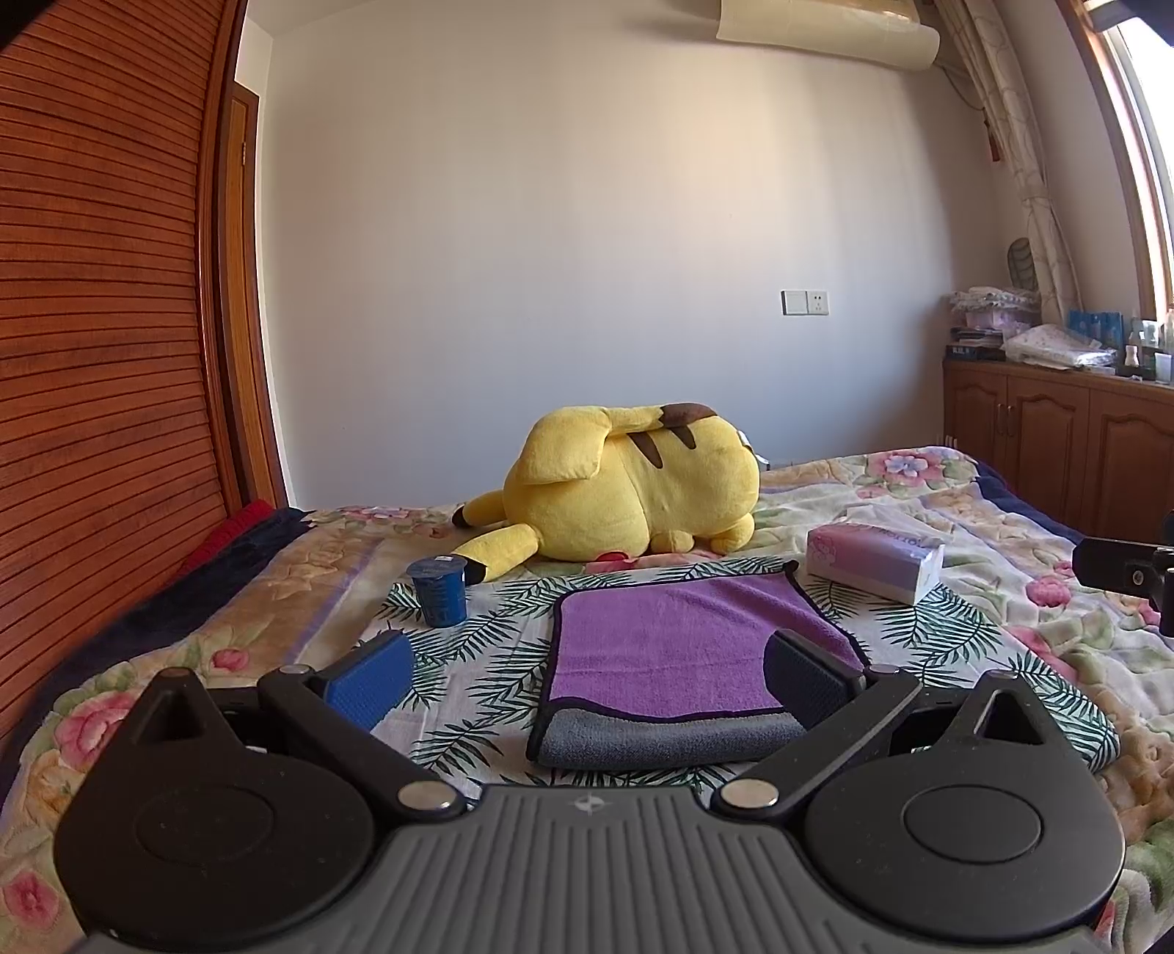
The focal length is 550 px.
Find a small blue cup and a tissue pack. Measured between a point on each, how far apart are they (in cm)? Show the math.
Small blue cup: pixel (439, 591), depth ≈ 56.7 cm
Tissue pack: pixel (872, 562), depth ≈ 55.0 cm
Difference across the image ≈ 47.6 cm
Depth difference = 56.7 - 55.0 = 1.7 cm
Total distance = √(difference across the image² + depth difference²) = √(47.6² + 1.7²) = 47.6 cm
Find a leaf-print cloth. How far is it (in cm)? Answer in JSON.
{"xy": [485, 646], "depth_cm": 53.5}
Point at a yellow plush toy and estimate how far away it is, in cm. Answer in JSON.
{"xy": [630, 485], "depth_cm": 78.1}
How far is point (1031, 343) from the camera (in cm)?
121.5
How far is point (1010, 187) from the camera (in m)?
1.365
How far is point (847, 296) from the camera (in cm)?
165.4
